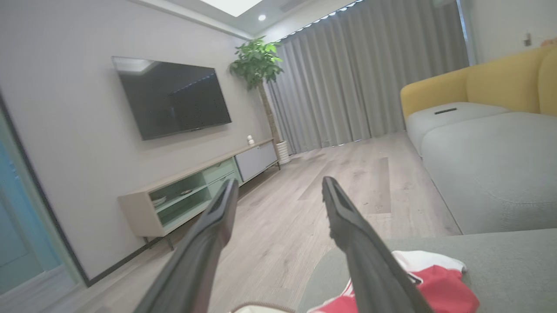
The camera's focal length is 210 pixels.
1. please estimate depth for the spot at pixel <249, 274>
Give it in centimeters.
109.9cm
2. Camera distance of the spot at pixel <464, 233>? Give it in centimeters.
67.5cm
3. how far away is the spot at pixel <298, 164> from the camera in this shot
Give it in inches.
129.4in
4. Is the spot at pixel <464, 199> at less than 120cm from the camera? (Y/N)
Y
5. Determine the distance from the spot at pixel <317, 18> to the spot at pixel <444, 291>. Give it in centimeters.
410.7cm
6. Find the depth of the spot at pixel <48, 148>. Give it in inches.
52.6in
